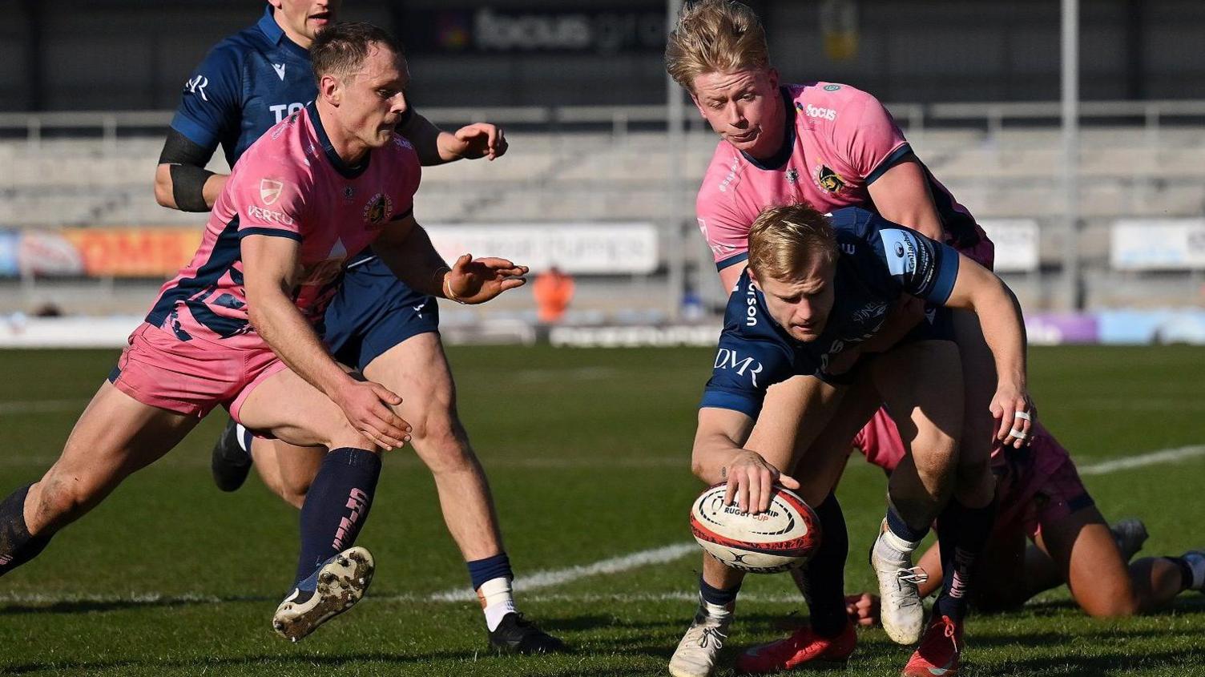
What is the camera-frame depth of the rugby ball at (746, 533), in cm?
843.7
